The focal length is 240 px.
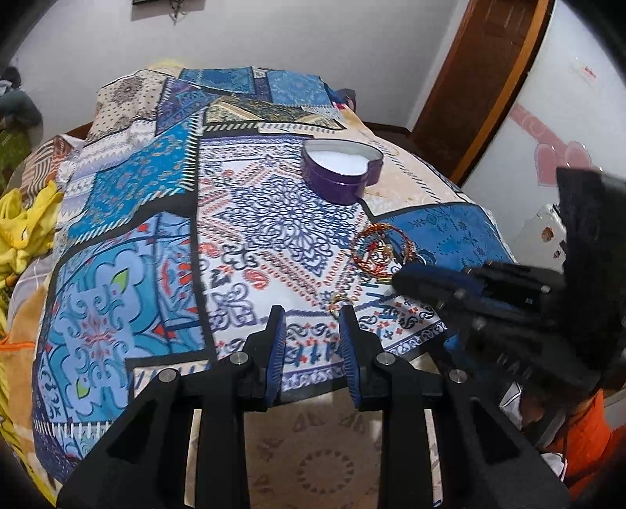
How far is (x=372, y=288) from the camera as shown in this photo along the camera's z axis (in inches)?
7.12

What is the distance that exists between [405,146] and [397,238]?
2025mm

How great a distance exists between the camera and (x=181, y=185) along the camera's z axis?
19.8 cm

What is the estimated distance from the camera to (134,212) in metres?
0.174

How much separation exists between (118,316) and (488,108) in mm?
2078

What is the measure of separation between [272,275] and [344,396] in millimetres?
87

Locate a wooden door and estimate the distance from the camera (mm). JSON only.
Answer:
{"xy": [481, 82], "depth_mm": 1123}

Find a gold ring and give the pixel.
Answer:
(339, 302)

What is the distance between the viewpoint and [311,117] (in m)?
0.377

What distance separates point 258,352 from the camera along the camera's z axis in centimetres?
8.1

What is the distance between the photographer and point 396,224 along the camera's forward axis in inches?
9.23

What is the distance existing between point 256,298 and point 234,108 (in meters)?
0.331

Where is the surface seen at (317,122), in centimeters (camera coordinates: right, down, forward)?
(0.8, -22.3, 37.1)

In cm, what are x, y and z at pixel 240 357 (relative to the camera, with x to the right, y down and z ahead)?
(-2.5, 3.6, 7.5)

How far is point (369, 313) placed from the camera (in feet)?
0.544

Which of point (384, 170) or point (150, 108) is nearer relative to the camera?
point (384, 170)

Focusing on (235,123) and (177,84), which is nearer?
(235,123)

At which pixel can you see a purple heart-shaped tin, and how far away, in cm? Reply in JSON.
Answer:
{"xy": [341, 172], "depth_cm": 23.9}

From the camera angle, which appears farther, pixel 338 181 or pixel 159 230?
pixel 338 181

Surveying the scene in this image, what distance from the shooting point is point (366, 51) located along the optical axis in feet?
4.002
